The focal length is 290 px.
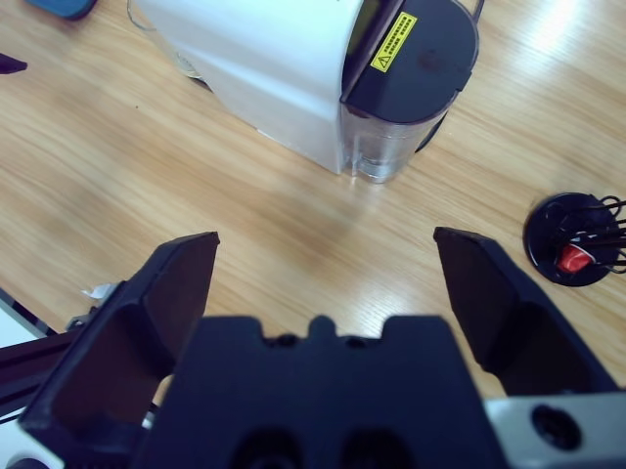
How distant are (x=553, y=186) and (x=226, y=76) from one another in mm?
388

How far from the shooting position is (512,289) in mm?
77

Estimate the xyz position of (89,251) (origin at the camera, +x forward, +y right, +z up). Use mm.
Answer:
(398, -320, -5)

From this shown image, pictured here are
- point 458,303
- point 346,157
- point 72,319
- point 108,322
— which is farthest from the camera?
point 72,319

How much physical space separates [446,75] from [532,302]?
18.7cm

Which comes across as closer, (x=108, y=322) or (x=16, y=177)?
(x=108, y=322)

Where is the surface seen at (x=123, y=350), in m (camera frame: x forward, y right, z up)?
(0.071, -0.049, -0.025)

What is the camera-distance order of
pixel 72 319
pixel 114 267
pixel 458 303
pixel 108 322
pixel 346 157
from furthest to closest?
pixel 114 267
pixel 72 319
pixel 346 157
pixel 458 303
pixel 108 322

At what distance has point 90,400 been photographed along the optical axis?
60 mm

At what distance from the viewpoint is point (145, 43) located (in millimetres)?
404

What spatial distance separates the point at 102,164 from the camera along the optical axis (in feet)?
1.319

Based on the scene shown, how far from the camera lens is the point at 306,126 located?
0.896ft

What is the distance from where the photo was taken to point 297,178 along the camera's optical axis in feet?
1.241

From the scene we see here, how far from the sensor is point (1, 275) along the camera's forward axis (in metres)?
0.409

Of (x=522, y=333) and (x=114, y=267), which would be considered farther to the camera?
(x=114, y=267)

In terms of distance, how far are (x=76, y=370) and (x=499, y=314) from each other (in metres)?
0.101

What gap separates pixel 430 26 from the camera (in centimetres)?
20.2

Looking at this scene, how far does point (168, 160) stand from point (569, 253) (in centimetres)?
49.8

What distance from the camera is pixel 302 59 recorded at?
0.189 metres

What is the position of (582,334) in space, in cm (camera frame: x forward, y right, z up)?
(33.9, 31.1, -10.3)

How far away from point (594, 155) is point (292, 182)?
0.373 m

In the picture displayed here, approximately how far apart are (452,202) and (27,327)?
0.609 meters

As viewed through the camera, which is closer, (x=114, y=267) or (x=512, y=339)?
(x=512, y=339)
